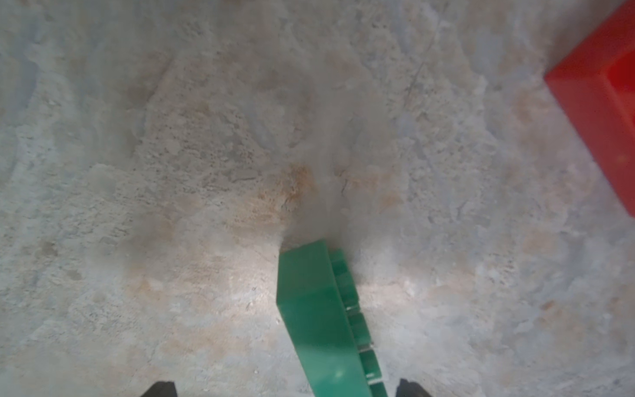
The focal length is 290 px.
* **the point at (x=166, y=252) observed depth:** 102 mm.
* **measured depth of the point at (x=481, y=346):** 125 mm.
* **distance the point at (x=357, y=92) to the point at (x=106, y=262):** 106 mm.
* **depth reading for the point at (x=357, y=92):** 91 mm.
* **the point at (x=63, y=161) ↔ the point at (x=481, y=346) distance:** 172 mm.
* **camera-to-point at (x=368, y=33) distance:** 87 mm.
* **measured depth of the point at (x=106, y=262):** 101 mm.
